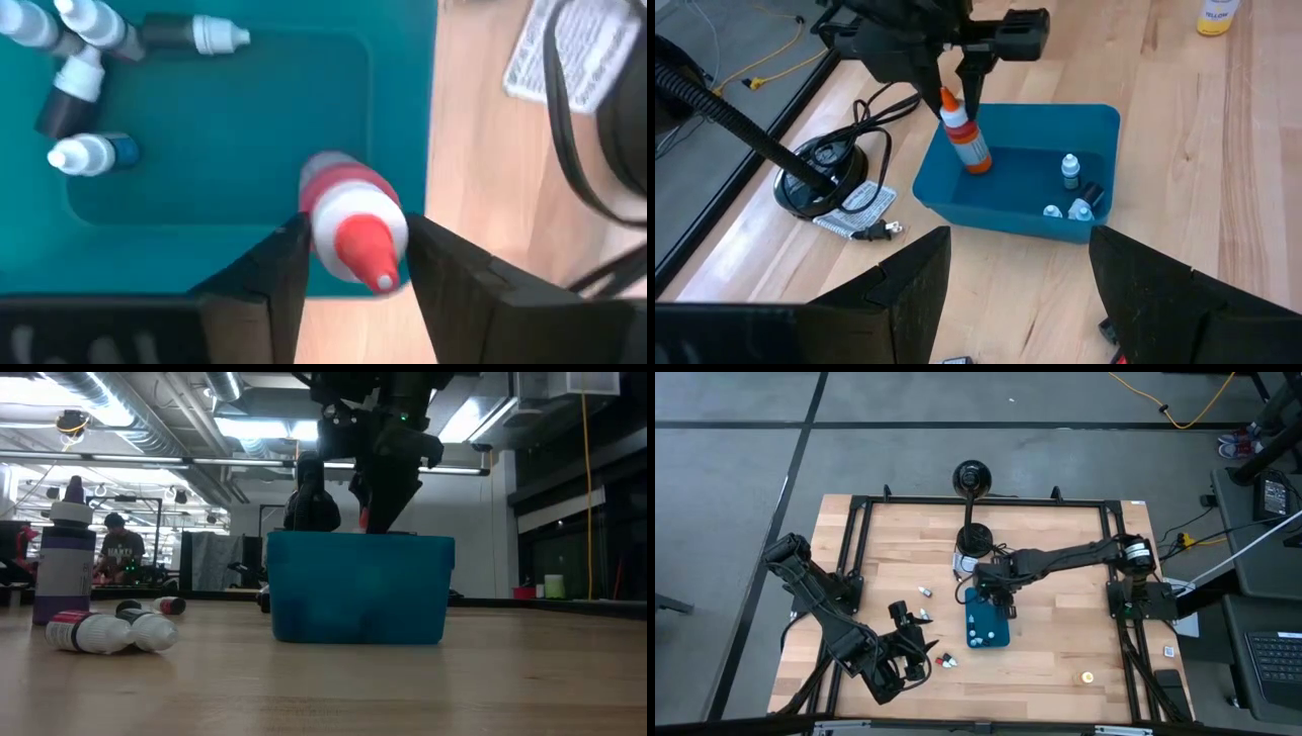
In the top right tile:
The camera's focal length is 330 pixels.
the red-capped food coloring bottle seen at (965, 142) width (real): 3.4 centimeters.
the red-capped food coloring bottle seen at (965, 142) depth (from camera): 34.8 centimeters.
